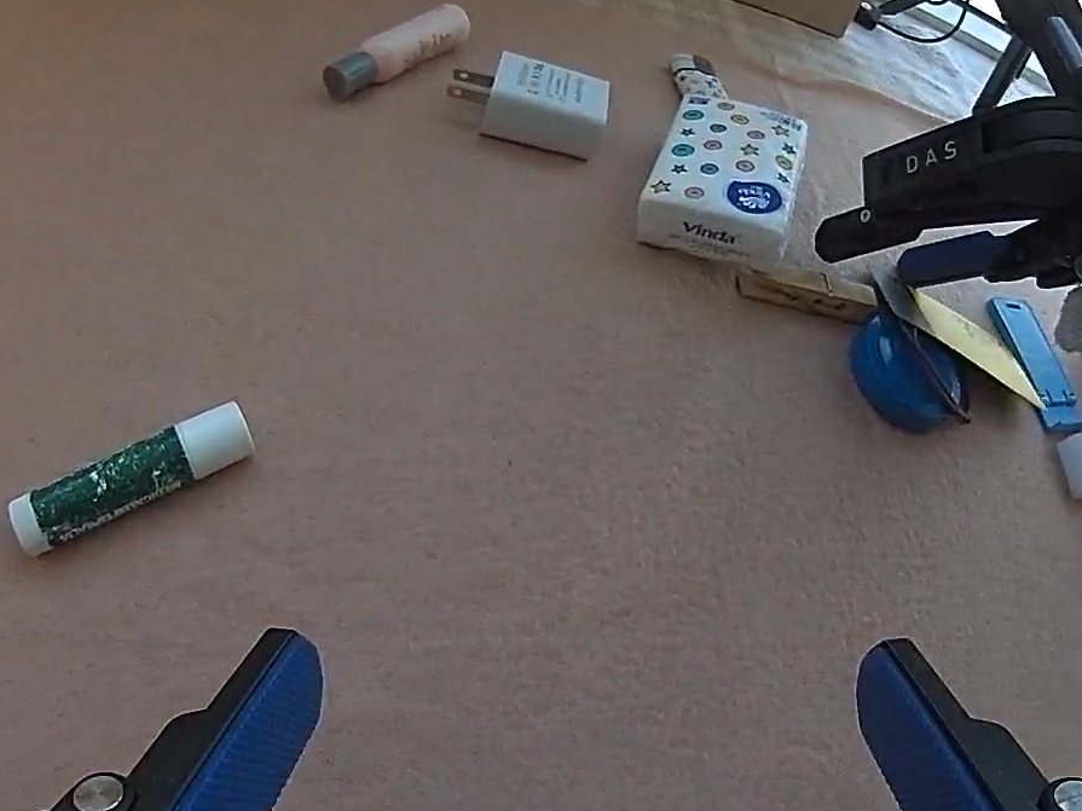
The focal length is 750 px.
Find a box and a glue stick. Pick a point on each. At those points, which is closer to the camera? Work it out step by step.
Box: at (723, 181), depth: about 25.6 cm
Glue stick: at (207, 442), depth: about 17.3 cm
Depths: 17.3 < 25.6
Closer: glue stick
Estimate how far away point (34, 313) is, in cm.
18.3
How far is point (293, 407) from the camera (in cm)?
20.0
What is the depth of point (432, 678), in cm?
17.8
